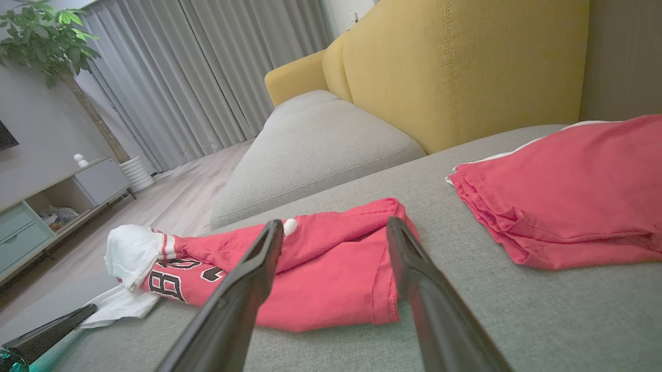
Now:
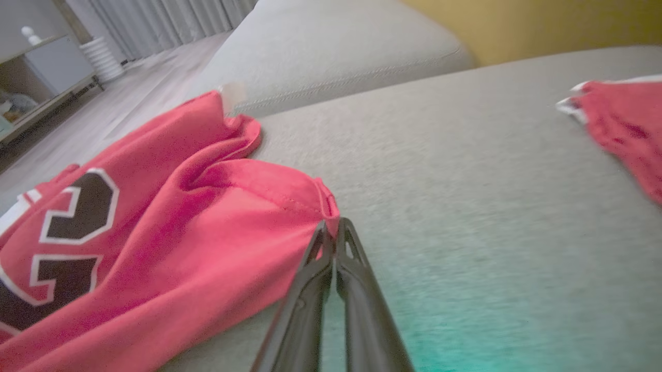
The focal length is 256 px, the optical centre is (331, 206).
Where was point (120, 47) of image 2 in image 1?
[151, 162]
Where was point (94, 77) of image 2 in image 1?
[128, 189]
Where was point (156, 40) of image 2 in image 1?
[183, 154]
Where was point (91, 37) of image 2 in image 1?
[128, 157]
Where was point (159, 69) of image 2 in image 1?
[185, 177]
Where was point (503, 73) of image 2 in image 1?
[423, 163]
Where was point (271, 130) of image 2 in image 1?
[282, 215]
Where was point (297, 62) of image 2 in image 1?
[298, 168]
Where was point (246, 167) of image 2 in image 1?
hidden
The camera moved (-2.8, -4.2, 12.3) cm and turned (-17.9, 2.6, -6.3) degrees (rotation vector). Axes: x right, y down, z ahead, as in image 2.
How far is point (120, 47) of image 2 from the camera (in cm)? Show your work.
Same point in image 1: (151, 162)
Lens distortion: too large to triangulate
Depth by eye: about 284.8 cm
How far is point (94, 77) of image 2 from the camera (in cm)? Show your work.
Same point in image 1: (128, 189)
Lens distortion: too large to triangulate
Depth by eye: about 223.0 cm
